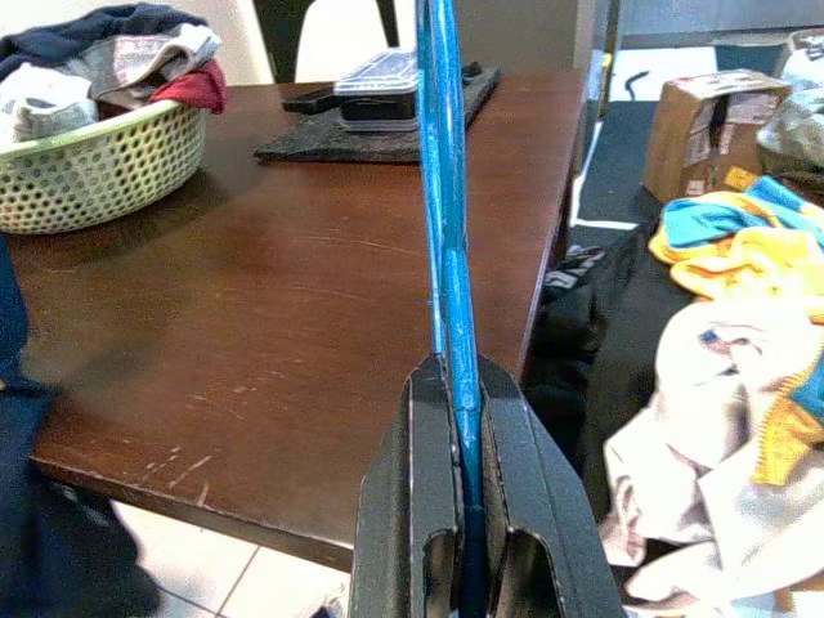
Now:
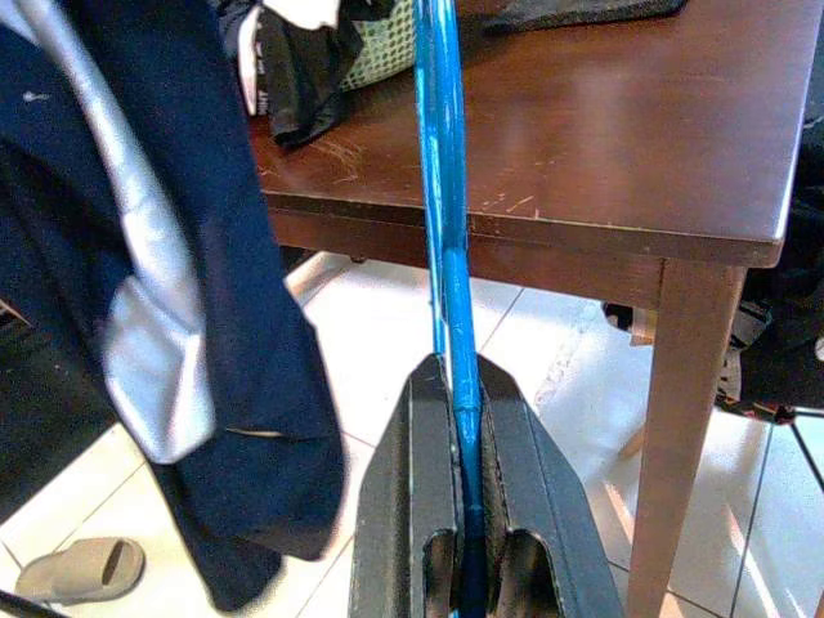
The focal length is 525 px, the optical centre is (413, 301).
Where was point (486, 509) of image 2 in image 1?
on the gripper
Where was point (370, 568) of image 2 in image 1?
on the gripper
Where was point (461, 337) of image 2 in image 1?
moved
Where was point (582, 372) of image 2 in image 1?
hidden
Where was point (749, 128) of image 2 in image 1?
hidden
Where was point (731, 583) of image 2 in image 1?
out of view
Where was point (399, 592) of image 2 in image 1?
on the gripper
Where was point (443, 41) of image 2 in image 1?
moved
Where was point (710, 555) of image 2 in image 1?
out of view
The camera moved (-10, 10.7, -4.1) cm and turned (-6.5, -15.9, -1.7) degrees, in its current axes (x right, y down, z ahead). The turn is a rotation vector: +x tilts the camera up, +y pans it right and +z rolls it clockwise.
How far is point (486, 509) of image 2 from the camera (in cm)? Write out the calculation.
Match in image 1: it moves with the camera, so can't triangulate
Depth ≈ 7.4 cm
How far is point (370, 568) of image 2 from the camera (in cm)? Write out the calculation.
Match in image 1: it moves with the camera, so can't triangulate
Depth ≈ 6.4 cm
